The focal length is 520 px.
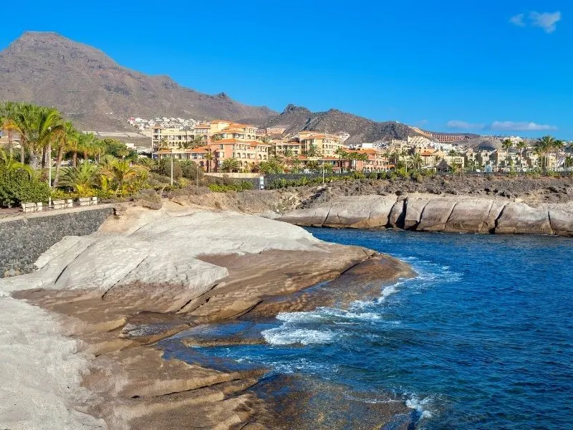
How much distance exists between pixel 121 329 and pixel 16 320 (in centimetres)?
340

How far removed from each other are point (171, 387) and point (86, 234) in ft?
68.2

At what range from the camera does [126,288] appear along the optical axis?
23.0m

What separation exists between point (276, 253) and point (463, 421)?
65.7 feet

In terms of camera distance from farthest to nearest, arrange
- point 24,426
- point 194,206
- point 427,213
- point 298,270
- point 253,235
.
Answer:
point 427,213, point 194,206, point 253,235, point 298,270, point 24,426

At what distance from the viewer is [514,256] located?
41.6 m

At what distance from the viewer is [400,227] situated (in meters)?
62.5

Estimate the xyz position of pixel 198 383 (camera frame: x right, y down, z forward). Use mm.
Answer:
(-2412, 4600, 14255)

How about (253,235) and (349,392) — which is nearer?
(349,392)

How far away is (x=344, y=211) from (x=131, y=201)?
31.2 meters

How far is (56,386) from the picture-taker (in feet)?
42.3

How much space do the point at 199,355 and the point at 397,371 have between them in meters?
6.28

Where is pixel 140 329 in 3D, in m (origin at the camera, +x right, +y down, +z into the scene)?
(-5.28, 4.14, 18.95)

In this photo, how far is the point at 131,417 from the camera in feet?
39.8

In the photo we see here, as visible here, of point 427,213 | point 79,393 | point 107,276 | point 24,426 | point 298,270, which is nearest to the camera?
point 24,426

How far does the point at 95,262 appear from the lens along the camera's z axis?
80.5 ft

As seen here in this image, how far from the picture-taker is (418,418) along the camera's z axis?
1340cm

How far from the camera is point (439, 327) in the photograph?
2140cm

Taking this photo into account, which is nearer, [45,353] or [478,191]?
[45,353]

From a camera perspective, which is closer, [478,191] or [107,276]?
[107,276]

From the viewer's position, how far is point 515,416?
1382cm

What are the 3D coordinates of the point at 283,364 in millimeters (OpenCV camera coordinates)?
(-80, 4710, 16469)

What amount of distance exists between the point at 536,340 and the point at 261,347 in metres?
10.7
